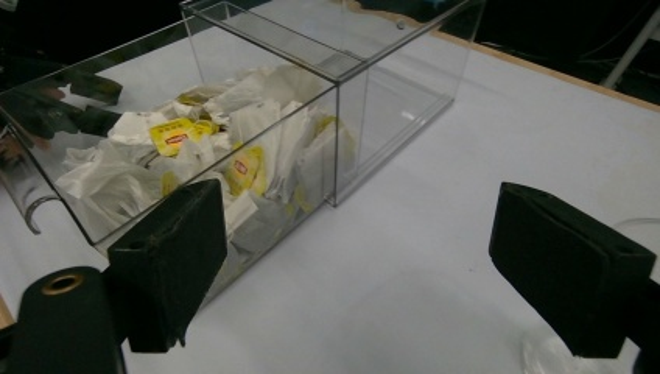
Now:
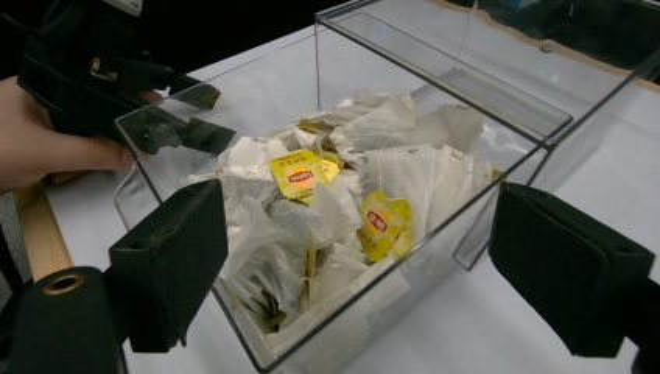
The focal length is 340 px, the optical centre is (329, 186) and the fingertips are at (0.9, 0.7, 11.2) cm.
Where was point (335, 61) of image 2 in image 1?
[217, 49]
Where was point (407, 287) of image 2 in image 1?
[255, 208]
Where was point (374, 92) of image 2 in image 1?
[247, 69]
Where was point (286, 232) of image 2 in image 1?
[145, 170]
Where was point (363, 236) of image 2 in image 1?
[232, 181]
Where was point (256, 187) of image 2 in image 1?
[134, 149]
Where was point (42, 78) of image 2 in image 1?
out of view
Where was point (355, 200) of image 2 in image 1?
[221, 152]
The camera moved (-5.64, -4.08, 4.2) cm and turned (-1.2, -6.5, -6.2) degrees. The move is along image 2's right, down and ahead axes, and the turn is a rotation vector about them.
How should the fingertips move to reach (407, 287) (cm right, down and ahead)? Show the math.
Same point in image 1: (255, 208)
Lens distortion: small
Without the rotation = (255, 208) rotated by (1.2, 6.5, 6.2) degrees = (293, 195)
Disparity in x = 293 - 407 = -114 px
Pixels from centre = 293 - 329 = -36 px
Depth = (focal length * move right - pixels from centre * move ahead) / disparity = (340 * (-5.64) - (-36) * 4.2) / (-114) = (-1917.6 - (-151.2)) / (-114) = -1766.4 / (-114) = 15.5 cm
Right of the camera = (x - centre x) * depth / focal length = (407 - 329) * 15.5 / 340 = 3.6 cm
Down from the camera = (y - centre y) * depth / focal length = (287 - 186) * 15.5 / 340 = 4.6 cm
From the fingertips = (right, down, depth) - fingertips = (3.6, 4.6, 15.5) - (0.9, 0.7, 11.2) = (2.7, 3.9, 4.3) cm
Between the fingers? no
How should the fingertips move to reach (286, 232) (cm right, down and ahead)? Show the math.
Same point in image 1: (145, 170)
Lens distortion: small
Without the rotation = (145, 170) rotated by (1.2, 6.5, 6.2) degrees = (195, 147)
Disparity in x = 195 - 286 = -91 px
Pixels from centre = 195 - 329 = -134 px
Depth = (focal length * move right - pixels from centre * move ahead) / disparity = (340 * (-5.64) - (-134) * 4.2) / (-91) = (-1917.6 - (-562.8)) / (-91) = -1354.8 / (-91) = 14.9 cm
Right of the camera = (x - centre x) * depth / focal length = (286 - 329) * 14.9 / 340 = -1.9 cm
Down from the camera = (y - centre y) * depth / focal length = (232 - 186) * 14.9 / 340 = 2.0 cm
From the fingertips = (right, down, depth) - fingertips = (-1.9, 2.0, 14.9) - (0.9, 0.7, 11.2) = (-2.8, 1.3, 3.7) cm
Between the fingers? no
